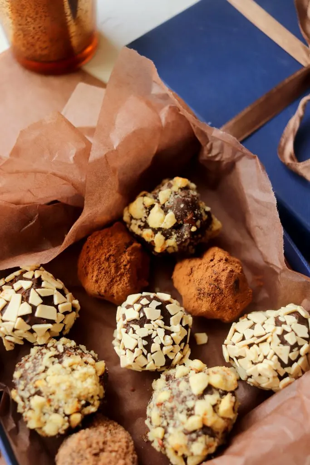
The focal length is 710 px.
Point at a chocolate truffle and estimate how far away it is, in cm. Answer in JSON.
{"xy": [172, 217], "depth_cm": 26.1}
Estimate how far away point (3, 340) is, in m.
0.255
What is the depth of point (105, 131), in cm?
26.2
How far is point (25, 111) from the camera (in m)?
0.314
